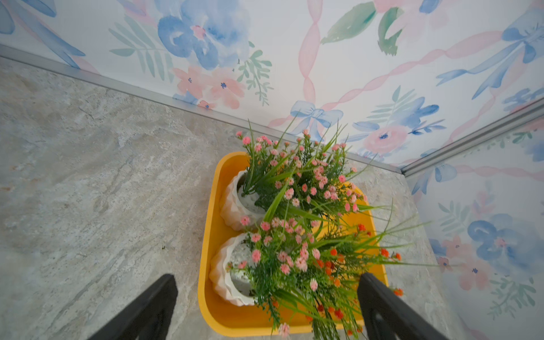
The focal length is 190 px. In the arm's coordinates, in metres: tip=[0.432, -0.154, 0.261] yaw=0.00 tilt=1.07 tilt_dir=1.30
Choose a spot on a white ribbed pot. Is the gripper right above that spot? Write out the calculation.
White ribbed pot: pixel (233, 209)
Spot straight below the gripper: (205, 288)
Gap right in the picture ≈ 0.027 m
Gap up in the picture ≈ 0.099 m
Picture right, in the arm's axes = (cos(yaw), sin(yaw)) = (cos(0.00), sin(0.00)) = (1.000, 0.000)
Picture up, in the arm's axes = (-sin(yaw), cos(yaw)) = (0.000, 1.000)
Move = gap right × picture right + gap up × picture up = 0.027 × (1.000, 0.000) + 0.099 × (0.000, 1.000) = (0.027, 0.099) m
Target = tip + move = (0.432, -0.154) + (0.027, 0.099) = (0.459, -0.055) m
Length of the move = √(0.027² + 0.099²) = 0.103 m
Lined up (within 0.02 m)? 0.103 ≥ 0.02, so no
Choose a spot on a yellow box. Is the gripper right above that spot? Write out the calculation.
Yellow box: pixel (235, 321)
Spot straight below the gripper: (205, 288)
Gap right in the picture ≈ 0.045 m
Gap up in the picture ≈ -0.034 m
Picture right, in the arm's axes = (cos(yaw), sin(yaw)) = (cos(0.00), sin(0.00)) = (1.000, 0.000)
Picture up, in the arm's axes = (-sin(yaw), cos(yaw)) = (0.000, 1.000)
Move = gap right × picture right + gap up × picture up = 0.045 × (1.000, 0.000) + (-0.034) × (0.000, 1.000) = (0.045, -0.034) m
Target = tip + move = (0.432, -0.154) + (0.045, -0.034) = (0.477, -0.188) m
Length of the move = √(0.045² + (-0.034)²) = 0.056 m
Lined up (within 0.02 m)? 0.056 ≥ 0.02, so no
